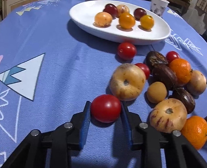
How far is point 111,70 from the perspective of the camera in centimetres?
16.5

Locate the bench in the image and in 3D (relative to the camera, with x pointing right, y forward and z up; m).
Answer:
(52, 52), at (-0.092, 0.180, 0.056)

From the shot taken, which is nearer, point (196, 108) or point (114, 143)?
point (114, 143)

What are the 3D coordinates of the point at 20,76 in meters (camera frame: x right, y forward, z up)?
(-0.134, 0.144, 0.009)

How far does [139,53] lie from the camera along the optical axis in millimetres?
196

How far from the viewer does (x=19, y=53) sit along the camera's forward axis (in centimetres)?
17.3

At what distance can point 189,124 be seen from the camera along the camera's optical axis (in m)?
0.092

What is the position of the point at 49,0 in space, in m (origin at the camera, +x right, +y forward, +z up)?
(-0.262, 0.373, 0.392)

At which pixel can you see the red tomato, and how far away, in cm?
[105, 108], 10.5 cm

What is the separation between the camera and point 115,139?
11.2 centimetres

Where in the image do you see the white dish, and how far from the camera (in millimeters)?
(87, 11), 260 millimeters

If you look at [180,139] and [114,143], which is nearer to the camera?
[180,139]

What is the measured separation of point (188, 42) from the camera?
0.867 ft

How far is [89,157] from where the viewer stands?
99 millimetres

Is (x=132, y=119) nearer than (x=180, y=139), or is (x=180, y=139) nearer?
(x=180, y=139)

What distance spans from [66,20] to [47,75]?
18.9 centimetres

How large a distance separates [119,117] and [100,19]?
195 millimetres

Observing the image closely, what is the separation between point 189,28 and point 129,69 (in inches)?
19.96

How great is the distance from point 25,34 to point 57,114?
22.9 cm

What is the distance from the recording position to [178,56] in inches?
6.66
